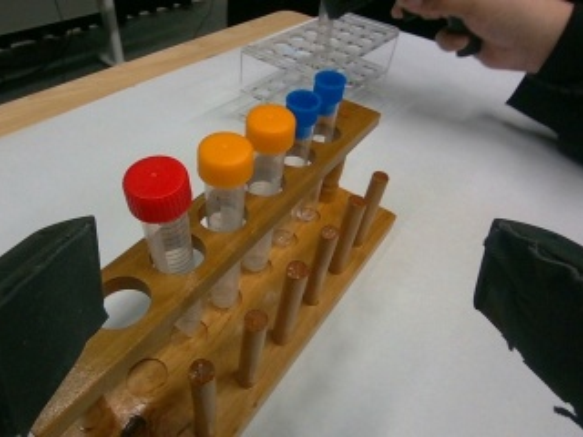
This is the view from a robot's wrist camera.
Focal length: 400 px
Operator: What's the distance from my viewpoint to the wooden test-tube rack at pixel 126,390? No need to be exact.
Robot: 19 centimeters
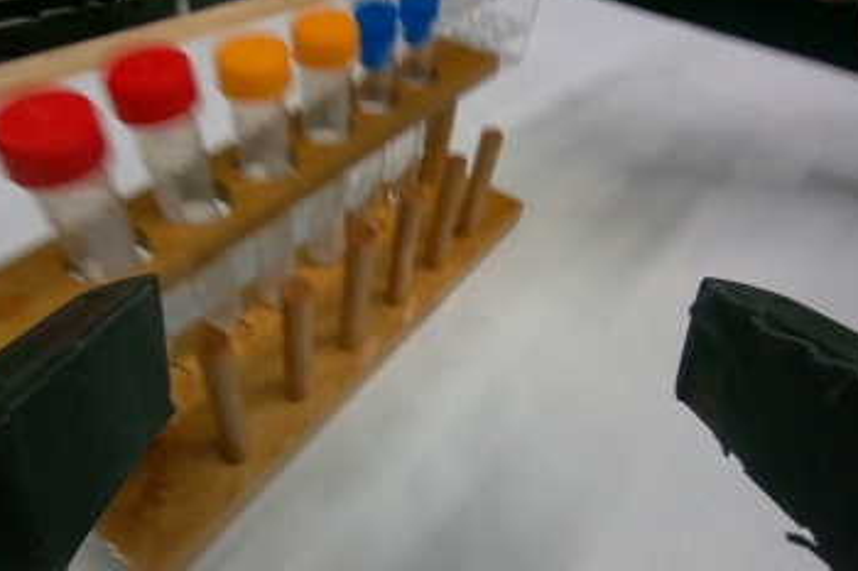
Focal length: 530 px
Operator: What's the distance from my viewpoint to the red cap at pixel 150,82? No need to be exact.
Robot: 12 centimeters
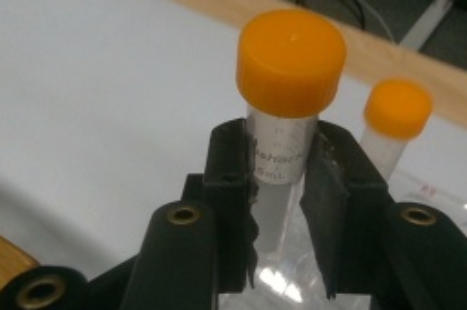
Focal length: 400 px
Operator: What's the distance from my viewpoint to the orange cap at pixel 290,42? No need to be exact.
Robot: 6 centimeters
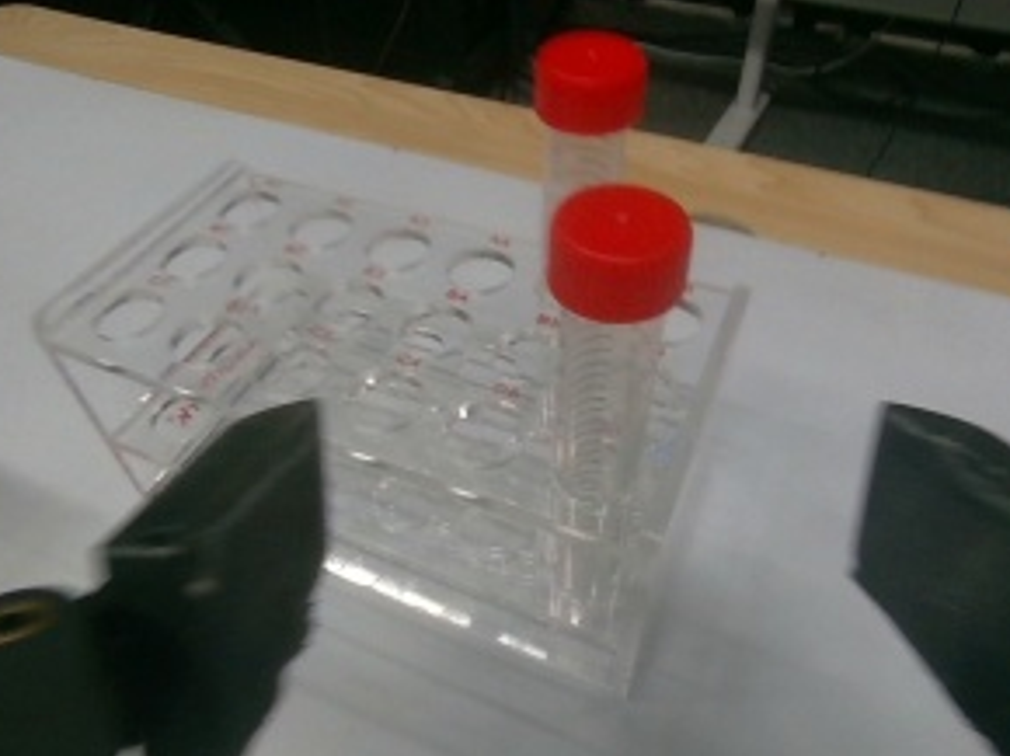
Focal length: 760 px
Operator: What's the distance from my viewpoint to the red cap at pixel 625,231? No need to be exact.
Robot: 11 centimeters
